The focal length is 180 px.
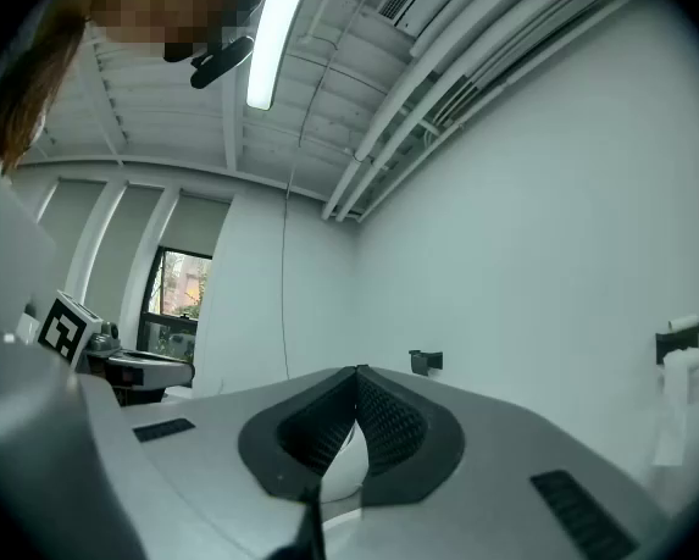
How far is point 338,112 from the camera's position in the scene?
4.090 ft

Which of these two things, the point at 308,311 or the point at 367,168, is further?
the point at 308,311

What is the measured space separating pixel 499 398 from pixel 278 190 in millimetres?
2617

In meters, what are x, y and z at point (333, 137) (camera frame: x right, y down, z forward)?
(-0.156, -1.343, 1.475)

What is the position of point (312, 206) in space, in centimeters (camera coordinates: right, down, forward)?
(-45.4, -90.1, 216.0)

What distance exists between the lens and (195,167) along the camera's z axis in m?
1.477

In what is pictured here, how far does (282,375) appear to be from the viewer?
5.165ft

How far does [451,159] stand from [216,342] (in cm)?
239.4

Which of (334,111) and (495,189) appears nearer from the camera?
(495,189)

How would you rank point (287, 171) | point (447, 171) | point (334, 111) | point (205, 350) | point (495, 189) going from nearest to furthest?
1. point (495, 189)
2. point (447, 171)
3. point (334, 111)
4. point (205, 350)
5. point (287, 171)

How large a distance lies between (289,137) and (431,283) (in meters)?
1.818

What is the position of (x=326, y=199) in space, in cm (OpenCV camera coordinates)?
(-27.2, -93.3, 202.7)

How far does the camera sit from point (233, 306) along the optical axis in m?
1.558

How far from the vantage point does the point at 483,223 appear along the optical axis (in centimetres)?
81.1

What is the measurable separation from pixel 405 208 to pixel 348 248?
3.008 feet

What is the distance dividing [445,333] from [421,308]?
0.249 m

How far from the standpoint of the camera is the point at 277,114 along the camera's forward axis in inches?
48.90

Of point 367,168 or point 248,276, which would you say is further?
point 248,276

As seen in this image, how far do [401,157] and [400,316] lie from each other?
1.568 m

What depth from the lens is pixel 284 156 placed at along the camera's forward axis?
167.5cm

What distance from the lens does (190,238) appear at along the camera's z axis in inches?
64.59

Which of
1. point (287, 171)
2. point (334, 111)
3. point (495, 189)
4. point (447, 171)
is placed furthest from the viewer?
point (287, 171)

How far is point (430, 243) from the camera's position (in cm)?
116.2
